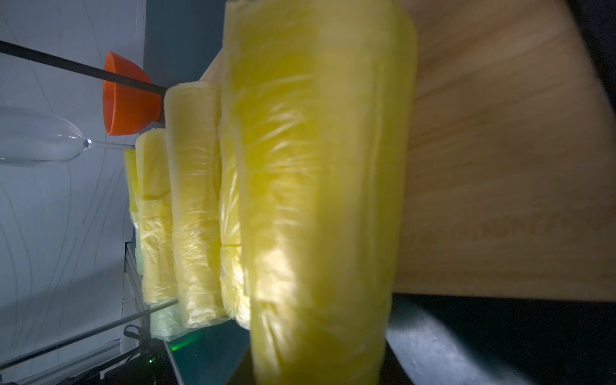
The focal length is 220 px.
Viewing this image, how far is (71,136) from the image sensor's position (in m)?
0.300

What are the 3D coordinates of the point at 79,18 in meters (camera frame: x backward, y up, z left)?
(-0.378, 0.279, 0.407)

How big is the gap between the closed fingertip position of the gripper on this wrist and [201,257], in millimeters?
84

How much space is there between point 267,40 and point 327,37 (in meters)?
0.017

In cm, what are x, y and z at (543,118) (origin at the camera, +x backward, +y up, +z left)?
(-6.6, 2.0, -7.1)

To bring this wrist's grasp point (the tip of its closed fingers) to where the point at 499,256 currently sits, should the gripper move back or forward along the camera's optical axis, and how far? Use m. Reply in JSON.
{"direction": "back", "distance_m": 0.019}

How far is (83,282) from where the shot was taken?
0.516m

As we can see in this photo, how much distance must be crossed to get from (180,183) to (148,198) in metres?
0.051

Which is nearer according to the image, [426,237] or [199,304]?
[426,237]

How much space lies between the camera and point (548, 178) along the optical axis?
66 millimetres

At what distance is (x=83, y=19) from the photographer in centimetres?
38.1

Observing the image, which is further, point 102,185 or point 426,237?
point 102,185

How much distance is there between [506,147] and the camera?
72mm

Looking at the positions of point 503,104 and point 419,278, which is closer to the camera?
point 503,104

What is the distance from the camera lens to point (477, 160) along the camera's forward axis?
0.078 metres

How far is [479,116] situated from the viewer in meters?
0.077

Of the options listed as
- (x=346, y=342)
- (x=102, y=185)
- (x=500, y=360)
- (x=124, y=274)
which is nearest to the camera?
(x=346, y=342)

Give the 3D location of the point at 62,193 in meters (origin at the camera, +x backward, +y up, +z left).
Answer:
(-0.432, -0.008, 0.499)

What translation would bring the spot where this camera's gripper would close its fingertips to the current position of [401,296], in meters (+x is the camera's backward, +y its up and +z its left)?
(-0.010, 0.002, -0.043)

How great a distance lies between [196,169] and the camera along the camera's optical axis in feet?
0.468

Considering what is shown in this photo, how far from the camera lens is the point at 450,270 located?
87mm

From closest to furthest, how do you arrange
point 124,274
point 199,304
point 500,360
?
point 500,360, point 199,304, point 124,274

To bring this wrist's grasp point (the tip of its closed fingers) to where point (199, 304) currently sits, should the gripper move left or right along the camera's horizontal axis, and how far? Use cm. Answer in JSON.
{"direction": "left", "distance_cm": 7.3}

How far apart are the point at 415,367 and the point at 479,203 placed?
3.09 inches

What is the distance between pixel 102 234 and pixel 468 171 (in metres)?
0.697

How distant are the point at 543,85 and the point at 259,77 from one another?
0.280 ft

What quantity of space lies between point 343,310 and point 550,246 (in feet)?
0.223
